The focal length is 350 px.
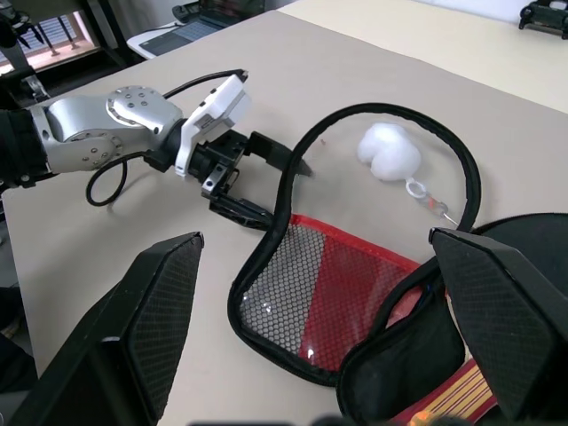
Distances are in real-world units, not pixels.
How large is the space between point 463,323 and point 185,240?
7.4 cm

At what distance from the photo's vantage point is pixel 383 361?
246mm

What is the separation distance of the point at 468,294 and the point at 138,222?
338mm

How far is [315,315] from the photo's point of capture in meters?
0.279

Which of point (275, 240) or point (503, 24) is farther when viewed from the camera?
point (503, 24)

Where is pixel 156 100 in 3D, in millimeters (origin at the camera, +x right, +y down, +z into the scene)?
(-116, -108, 334)

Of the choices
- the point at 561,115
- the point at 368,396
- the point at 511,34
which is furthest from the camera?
the point at 511,34

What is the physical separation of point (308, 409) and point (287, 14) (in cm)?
72.4

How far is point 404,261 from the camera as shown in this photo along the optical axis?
0.299 meters

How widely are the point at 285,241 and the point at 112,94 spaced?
0.212 meters

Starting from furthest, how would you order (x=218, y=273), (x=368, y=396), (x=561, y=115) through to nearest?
(x=561, y=115) > (x=218, y=273) > (x=368, y=396)

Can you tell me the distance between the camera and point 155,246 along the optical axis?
8.8 cm

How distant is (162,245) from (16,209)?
15.86 inches

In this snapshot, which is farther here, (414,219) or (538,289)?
(414,219)

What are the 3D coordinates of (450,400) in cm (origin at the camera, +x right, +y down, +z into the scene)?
(10.6, 11.6, 21.3)

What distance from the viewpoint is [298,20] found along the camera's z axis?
2.253ft

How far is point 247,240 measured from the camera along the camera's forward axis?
335 millimetres

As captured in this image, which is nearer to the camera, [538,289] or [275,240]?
[538,289]

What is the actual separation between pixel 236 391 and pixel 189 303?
18.8 cm

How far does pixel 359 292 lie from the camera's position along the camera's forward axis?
287 millimetres

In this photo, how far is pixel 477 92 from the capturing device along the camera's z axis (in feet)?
1.522

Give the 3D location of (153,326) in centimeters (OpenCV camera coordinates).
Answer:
(-2.5, 2.2, 6.9)

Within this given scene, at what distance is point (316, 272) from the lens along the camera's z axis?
11.91 inches
